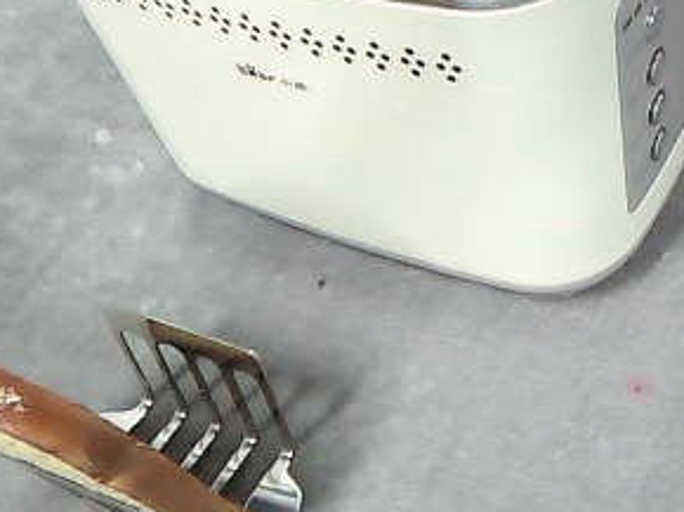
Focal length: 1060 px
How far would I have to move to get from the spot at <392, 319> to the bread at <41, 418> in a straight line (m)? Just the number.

0.204

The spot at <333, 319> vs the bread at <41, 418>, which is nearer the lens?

bread at <41, 418>

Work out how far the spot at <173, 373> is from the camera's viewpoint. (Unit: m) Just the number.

0.496

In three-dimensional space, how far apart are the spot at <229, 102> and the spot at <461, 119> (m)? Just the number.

0.110

